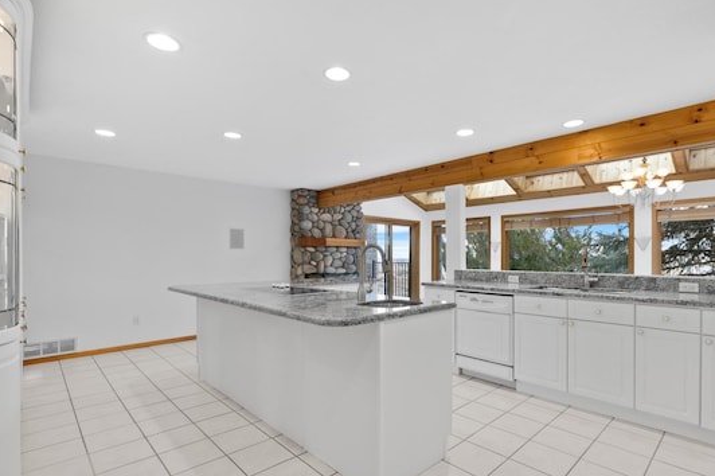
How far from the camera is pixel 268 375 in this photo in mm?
2689

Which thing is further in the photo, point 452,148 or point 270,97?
point 452,148

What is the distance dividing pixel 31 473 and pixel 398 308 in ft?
7.46

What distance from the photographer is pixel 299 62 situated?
92.0 inches

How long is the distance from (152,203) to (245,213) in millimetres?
1341

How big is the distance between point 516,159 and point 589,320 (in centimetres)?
180

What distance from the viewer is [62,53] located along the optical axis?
90.4 inches

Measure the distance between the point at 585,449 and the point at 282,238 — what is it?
5.38 metres

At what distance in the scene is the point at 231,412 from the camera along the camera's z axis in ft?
9.73

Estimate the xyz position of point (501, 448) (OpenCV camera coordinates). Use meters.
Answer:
(0.92, 1.34, 2.29)

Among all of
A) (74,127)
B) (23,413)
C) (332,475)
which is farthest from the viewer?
(74,127)

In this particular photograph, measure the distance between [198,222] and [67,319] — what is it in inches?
78.1

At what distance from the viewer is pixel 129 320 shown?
515 centimetres

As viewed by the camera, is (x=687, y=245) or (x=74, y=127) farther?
(x=687, y=245)

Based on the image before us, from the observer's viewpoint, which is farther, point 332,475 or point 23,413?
point 23,413

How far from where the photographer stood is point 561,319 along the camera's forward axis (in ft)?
9.74

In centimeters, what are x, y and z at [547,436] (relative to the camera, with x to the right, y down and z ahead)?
(129, 135, 243)

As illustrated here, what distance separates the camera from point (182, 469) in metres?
2.16

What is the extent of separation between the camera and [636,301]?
8.47ft

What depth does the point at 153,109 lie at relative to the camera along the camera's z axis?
3119mm

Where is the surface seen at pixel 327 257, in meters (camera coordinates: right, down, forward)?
(-0.54, 0.37, 6.88)

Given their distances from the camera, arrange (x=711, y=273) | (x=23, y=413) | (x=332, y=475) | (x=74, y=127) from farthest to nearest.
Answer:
(x=711, y=273), (x=74, y=127), (x=23, y=413), (x=332, y=475)

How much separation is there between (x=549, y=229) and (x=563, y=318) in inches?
176
